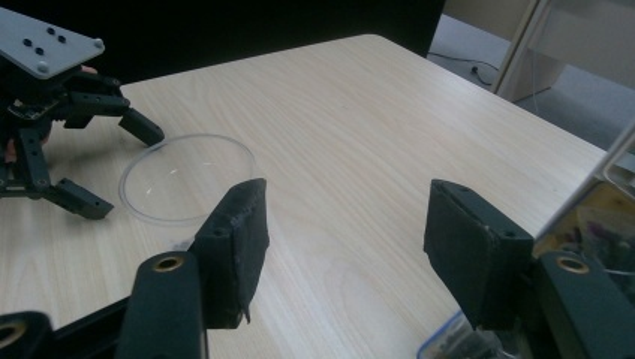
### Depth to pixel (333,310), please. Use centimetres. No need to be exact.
22cm

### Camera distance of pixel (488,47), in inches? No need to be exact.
82in

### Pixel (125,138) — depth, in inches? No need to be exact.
14in

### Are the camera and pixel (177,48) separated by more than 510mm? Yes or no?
Yes

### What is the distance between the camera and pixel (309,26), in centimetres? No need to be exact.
97cm

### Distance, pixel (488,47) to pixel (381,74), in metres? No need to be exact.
2.03m

